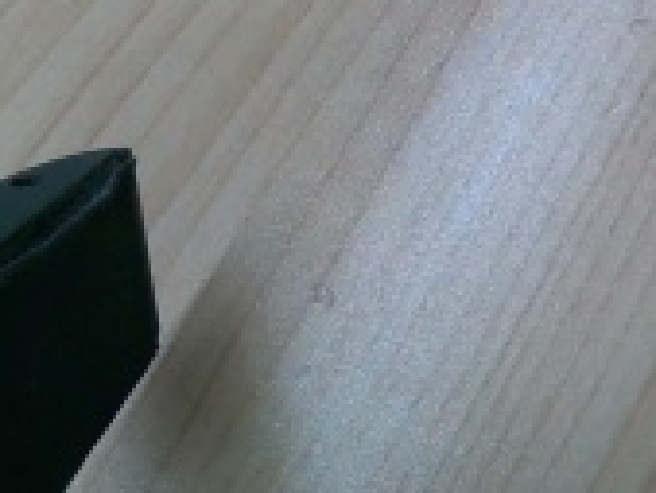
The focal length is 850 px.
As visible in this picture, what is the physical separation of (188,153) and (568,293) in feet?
0.178

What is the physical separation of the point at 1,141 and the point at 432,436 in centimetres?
7.3

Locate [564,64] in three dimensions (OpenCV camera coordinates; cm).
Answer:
(3.2, -2.5, 11.0)

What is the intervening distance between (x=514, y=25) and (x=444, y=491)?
6.2cm

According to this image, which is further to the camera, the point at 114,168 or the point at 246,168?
the point at 246,168

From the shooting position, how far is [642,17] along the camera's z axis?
10.9 centimetres

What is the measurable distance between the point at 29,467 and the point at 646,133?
77mm

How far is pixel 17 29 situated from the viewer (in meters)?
0.133

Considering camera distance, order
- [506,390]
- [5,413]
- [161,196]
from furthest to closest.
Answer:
[161,196] → [506,390] → [5,413]

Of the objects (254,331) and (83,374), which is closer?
(83,374)

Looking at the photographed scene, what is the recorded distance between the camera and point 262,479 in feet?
0.332

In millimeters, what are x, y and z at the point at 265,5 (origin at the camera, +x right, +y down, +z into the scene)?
(-8, -35, 125)

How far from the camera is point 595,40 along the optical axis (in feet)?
0.360

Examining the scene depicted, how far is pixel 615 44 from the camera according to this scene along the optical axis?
109mm

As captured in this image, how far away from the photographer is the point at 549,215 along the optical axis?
103 millimetres

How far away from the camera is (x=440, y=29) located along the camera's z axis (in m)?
0.116

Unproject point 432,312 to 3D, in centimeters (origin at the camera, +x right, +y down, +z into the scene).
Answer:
(1.3, 0.8, 10.3)

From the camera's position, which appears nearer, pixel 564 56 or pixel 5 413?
pixel 5 413

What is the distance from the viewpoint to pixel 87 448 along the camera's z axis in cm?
8.5

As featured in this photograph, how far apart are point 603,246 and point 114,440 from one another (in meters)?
0.062

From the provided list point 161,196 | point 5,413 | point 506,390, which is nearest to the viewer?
point 5,413

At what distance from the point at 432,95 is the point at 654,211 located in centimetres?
3.4

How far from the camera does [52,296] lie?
0.079 meters
